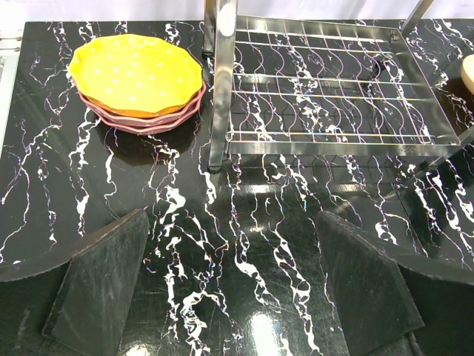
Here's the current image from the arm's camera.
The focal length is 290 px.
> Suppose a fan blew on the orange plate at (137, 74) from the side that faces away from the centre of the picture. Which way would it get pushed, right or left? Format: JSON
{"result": "right"}
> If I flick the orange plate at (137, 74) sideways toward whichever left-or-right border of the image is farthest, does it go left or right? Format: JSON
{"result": "right"}
